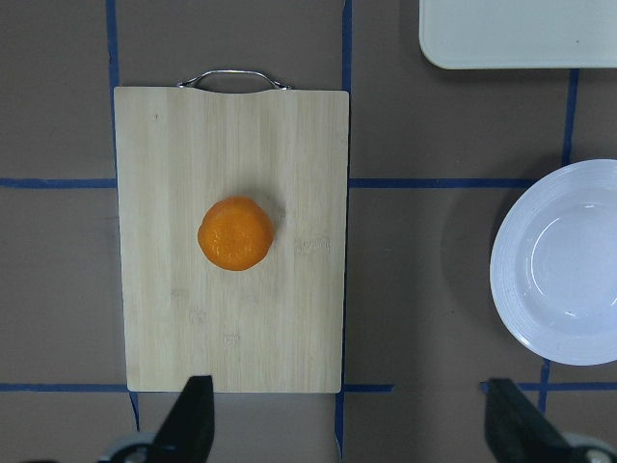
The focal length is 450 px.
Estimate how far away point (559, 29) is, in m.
0.46
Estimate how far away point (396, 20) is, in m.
0.46
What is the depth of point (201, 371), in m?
0.51
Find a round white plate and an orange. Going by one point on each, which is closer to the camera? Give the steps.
Round white plate: pixel (553, 259), depth ≈ 49.9 cm
Orange: pixel (236, 231), depth ≈ 42.0 cm
Depths: 42.0 < 49.9
Answer: orange
